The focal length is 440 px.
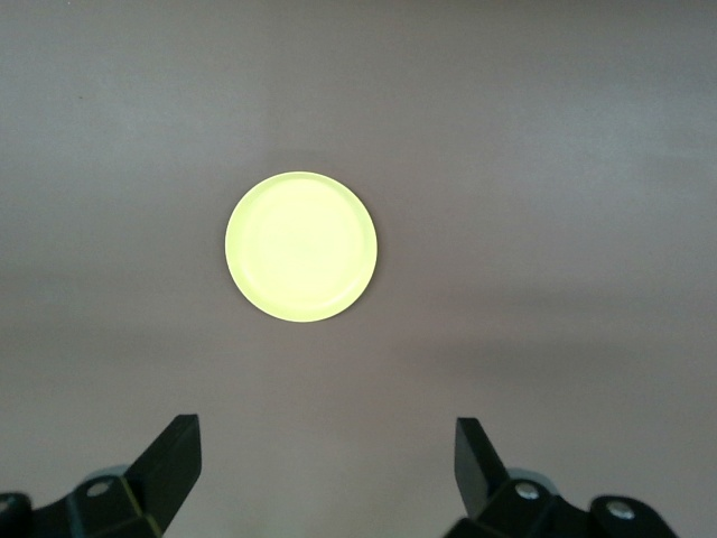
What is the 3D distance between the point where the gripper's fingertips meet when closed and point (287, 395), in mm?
441

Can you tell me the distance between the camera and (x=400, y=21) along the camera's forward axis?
50.2 centimetres

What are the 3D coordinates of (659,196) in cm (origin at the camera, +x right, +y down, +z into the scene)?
(37.6, -9.3, 54.2)

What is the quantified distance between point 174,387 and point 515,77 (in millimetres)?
585

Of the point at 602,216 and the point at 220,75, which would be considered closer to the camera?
the point at 220,75

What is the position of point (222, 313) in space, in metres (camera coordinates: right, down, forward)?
(-0.180, 0.055, 0.560)

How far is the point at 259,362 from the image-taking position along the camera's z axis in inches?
22.57

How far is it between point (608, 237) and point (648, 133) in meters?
0.13

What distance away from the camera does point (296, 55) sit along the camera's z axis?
1.660 ft

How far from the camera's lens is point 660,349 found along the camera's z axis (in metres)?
0.58

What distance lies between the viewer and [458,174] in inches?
20.99

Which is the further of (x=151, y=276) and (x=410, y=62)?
(x=151, y=276)

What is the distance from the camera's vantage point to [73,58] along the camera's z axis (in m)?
0.50

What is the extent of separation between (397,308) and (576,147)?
0.979 feet

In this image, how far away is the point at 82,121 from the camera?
51.4 cm

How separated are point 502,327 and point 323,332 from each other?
0.23m

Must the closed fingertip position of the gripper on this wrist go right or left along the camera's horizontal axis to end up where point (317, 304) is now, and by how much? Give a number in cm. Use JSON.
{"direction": "left", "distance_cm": 4.5}

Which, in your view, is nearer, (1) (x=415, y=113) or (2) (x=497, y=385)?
(1) (x=415, y=113)

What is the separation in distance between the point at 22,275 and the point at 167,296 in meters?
0.18

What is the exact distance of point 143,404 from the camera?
1.908ft

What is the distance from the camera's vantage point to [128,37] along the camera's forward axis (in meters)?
0.50

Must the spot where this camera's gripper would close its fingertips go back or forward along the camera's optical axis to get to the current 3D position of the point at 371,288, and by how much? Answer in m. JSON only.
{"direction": "forward", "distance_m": 0.394}

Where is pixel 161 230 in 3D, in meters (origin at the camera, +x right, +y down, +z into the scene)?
(-0.249, -0.051, 0.540)

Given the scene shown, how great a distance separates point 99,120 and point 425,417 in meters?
0.56

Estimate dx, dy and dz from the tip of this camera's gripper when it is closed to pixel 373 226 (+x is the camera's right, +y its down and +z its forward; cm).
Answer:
(2.6, -11.4, 37.7)
